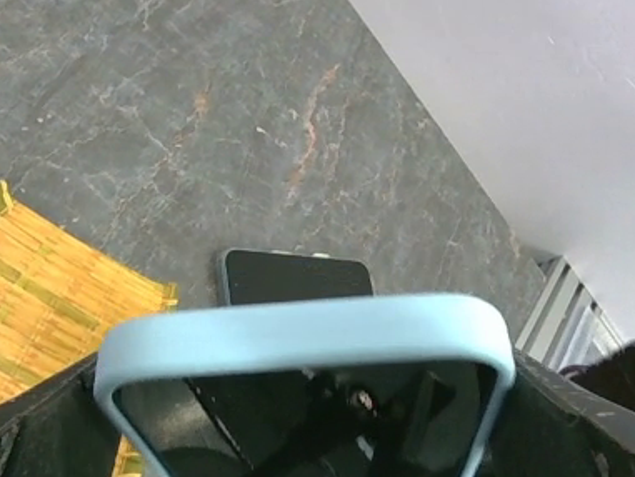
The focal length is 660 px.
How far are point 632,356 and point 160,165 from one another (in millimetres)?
384

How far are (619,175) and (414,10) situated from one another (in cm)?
28.4

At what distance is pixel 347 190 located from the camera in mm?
604

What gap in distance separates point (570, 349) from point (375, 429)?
0.670 m

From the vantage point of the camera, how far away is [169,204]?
0.480 m

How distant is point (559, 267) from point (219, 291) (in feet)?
1.557

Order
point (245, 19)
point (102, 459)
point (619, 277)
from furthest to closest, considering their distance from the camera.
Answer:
point (619, 277) > point (245, 19) > point (102, 459)

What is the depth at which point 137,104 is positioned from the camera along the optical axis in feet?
1.628

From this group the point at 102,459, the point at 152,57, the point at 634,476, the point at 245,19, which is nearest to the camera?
the point at 634,476

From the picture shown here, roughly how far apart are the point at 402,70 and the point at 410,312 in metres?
0.690

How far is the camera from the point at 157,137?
496mm

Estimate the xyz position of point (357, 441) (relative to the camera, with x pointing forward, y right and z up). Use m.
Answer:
(0.135, 0.008, -0.042)

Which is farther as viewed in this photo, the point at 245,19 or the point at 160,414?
the point at 245,19

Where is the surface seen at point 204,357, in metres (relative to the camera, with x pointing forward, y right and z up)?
(0.105, -0.018, -0.019)

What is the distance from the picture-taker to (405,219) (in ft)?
2.107

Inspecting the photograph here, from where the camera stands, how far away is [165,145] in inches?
19.56

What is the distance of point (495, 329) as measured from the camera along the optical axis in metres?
0.109

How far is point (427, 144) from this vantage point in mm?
712

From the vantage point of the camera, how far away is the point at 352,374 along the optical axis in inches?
4.30

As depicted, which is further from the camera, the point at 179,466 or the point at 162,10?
the point at 162,10

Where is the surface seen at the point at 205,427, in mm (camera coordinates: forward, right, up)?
(125, -22, -37)

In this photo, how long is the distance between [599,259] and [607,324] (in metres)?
0.091
